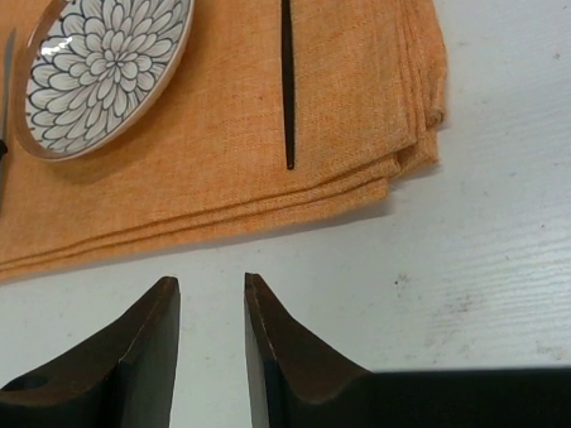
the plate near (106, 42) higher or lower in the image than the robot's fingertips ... Higher.
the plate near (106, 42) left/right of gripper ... Left.
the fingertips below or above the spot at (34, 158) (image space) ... Below.
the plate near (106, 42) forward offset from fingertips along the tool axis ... 12.9 inches.
